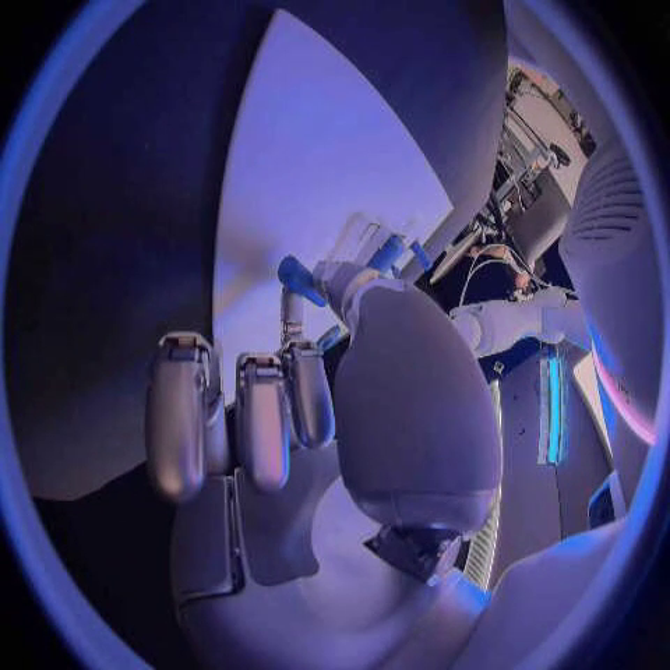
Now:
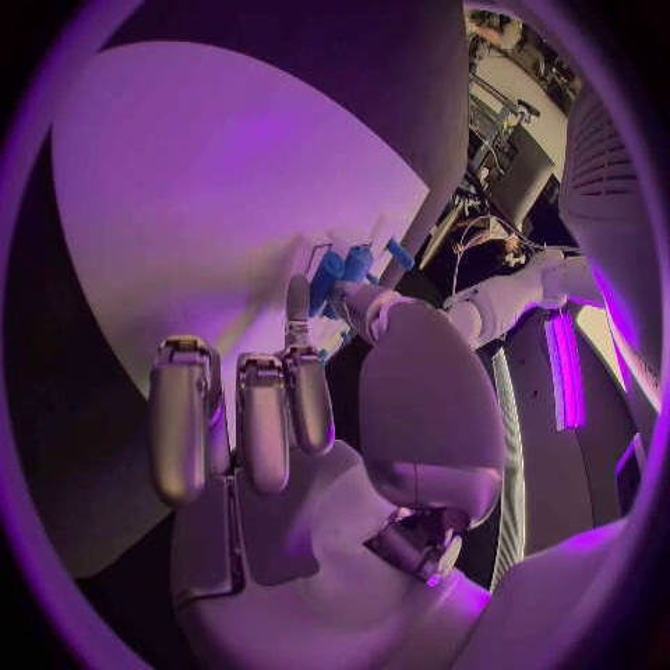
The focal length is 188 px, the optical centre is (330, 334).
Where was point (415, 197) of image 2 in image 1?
[439, 211]
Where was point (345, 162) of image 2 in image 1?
[400, 168]
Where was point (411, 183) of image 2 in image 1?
[438, 197]
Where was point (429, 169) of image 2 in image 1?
[456, 188]
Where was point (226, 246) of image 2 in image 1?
[317, 196]
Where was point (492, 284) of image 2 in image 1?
[496, 305]
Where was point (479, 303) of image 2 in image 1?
[481, 318]
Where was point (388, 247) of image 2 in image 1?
[412, 247]
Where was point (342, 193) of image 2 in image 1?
[393, 189]
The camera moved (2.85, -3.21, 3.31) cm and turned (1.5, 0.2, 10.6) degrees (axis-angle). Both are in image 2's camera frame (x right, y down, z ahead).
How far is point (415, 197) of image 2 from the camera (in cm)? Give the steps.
In image 1: (439, 211)
Lens distortion: too large to triangulate
Depth by eye ≈ 23.2 cm
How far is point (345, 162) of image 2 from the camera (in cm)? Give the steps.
In image 1: (400, 168)
Lens distortion: too large to triangulate
Depth by eye ≈ 10.0 cm
